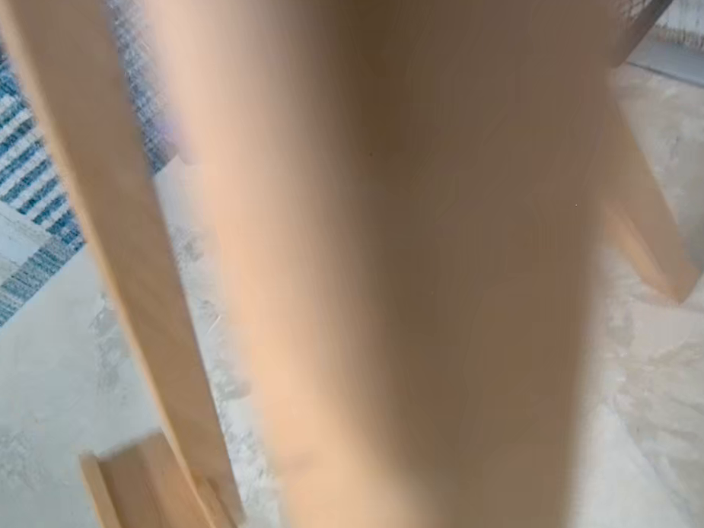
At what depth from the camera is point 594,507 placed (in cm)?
17.4

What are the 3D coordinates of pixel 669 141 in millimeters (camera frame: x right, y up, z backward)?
(162, 59, -241)

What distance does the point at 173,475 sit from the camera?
0.17m

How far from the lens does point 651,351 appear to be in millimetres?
193

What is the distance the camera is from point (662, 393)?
0.597ft

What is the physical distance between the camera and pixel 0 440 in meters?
0.38

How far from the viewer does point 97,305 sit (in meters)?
0.41

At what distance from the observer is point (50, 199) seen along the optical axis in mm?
513

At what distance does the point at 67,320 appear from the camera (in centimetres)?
41.9

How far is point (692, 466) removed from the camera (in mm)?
164
